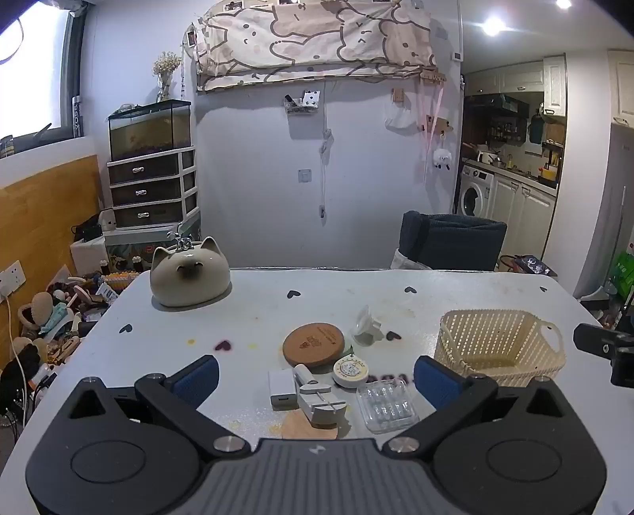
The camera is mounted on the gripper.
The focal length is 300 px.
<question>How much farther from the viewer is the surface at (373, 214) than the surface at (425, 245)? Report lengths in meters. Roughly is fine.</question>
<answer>0.41 m</answer>
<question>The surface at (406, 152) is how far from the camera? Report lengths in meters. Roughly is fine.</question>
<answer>1.11 m</answer>
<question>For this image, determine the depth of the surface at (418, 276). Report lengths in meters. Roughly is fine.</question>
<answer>0.70 m</answer>
